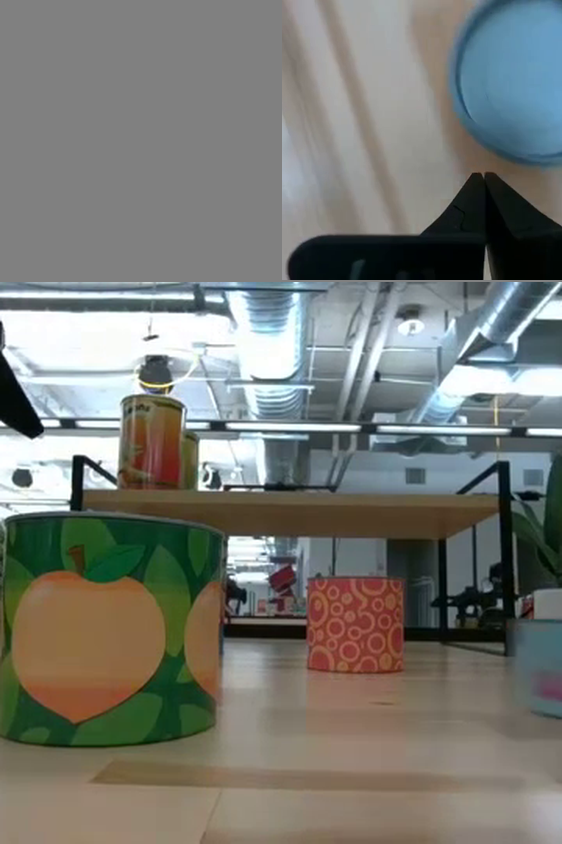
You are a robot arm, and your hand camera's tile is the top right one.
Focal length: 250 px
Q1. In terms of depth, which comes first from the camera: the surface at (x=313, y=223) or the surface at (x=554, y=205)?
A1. surface at (x=554, y=205)

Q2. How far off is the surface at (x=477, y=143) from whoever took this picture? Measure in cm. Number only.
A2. 12.1

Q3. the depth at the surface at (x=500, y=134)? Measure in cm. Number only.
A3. 11.6

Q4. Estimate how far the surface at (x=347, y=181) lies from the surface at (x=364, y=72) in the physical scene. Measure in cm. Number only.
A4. 6.1

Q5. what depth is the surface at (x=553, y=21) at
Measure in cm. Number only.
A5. 10.4

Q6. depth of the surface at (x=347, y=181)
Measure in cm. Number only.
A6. 14.9

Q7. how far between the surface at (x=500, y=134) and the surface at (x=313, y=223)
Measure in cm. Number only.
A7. 12.2

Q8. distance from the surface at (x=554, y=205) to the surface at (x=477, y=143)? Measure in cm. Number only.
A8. 4.6

